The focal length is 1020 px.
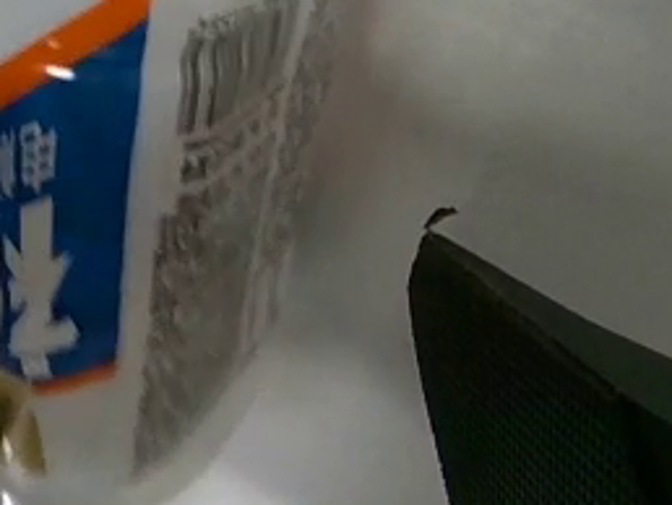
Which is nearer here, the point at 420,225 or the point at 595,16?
the point at 595,16

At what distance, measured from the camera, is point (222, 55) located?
108 millimetres

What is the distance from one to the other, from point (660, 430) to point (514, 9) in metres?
0.073

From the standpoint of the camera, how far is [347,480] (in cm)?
19.7

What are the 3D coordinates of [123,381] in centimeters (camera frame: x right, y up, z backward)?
(-2.6, -1.6, -12.6)

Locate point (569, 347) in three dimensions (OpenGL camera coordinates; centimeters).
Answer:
(2.2, -0.9, -10.7)

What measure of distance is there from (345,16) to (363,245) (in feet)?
0.127

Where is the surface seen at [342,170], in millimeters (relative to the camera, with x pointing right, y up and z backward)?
(1, 13, -165)

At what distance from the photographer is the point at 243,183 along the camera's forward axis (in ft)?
0.401

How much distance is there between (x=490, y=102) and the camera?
0.151m

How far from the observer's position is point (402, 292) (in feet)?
0.566

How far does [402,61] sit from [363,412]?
2.60 inches

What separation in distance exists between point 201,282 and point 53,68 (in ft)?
0.114

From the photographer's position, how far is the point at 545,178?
15.4cm

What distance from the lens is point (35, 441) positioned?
0.127 metres

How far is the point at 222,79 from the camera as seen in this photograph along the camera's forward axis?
11.0 centimetres

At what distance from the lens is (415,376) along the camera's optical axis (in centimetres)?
18.0

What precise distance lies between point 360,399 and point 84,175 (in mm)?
90
